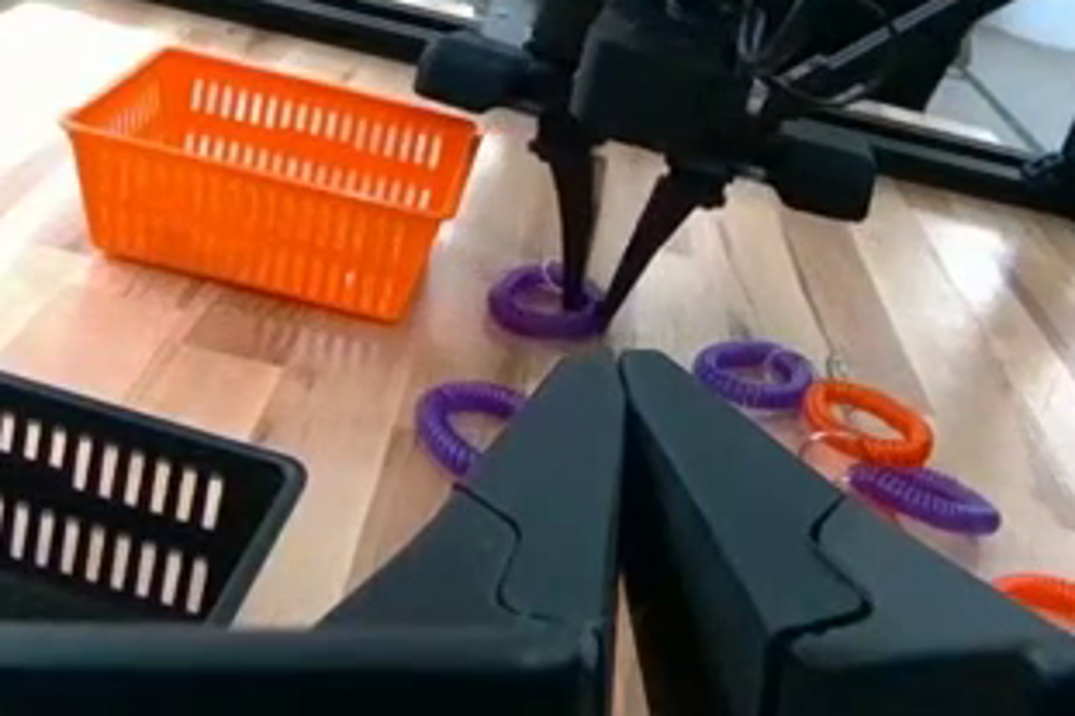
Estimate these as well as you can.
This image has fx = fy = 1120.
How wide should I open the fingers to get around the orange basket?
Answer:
14.2 centimetres
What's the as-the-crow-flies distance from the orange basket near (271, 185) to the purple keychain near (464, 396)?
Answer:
10.7 centimetres
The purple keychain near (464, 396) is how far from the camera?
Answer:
40.7 centimetres
